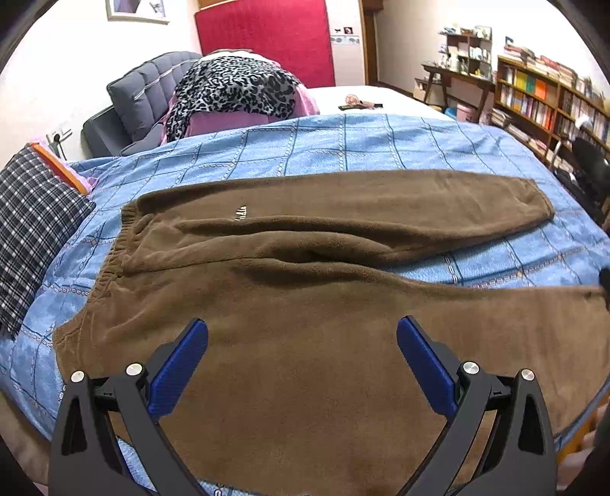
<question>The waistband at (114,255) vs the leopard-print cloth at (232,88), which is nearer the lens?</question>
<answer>It's the waistband.</answer>
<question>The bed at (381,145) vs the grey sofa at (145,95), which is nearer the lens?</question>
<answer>It's the bed.</answer>
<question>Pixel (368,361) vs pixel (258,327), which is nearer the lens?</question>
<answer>It's pixel (368,361).</answer>
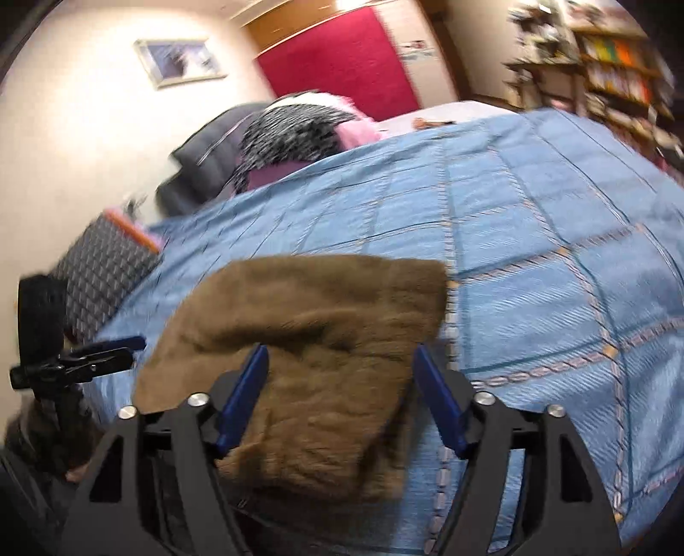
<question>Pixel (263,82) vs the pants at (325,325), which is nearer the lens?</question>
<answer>It's the pants at (325,325).</answer>
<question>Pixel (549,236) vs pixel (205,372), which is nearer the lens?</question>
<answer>It's pixel (205,372).</answer>
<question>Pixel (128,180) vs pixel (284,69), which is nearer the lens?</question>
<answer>It's pixel (128,180).</answer>
